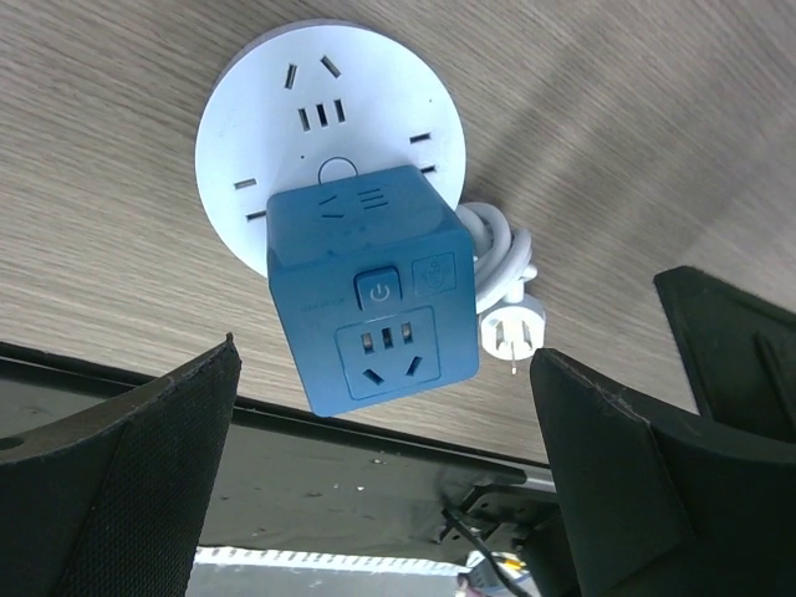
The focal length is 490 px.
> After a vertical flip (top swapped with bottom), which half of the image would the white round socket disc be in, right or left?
left
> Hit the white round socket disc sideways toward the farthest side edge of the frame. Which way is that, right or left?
right
